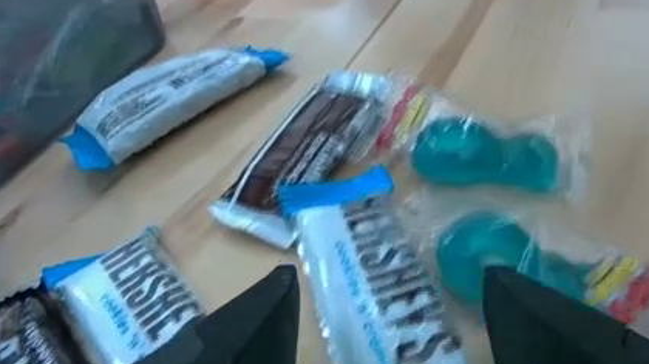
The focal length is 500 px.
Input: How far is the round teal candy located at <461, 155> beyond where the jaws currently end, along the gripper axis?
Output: 4.9 centimetres.
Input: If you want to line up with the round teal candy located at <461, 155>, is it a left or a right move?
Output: Right.
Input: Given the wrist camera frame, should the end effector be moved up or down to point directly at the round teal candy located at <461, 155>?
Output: Up.
